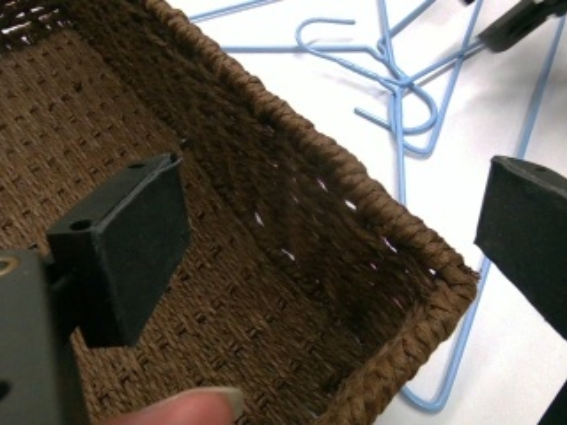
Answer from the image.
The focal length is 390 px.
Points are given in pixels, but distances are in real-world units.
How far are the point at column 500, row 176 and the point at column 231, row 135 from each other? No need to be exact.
5 inches
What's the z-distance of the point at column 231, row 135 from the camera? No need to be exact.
7 inches
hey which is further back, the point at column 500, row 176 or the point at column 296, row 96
the point at column 296, row 96
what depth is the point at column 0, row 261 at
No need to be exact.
3 inches
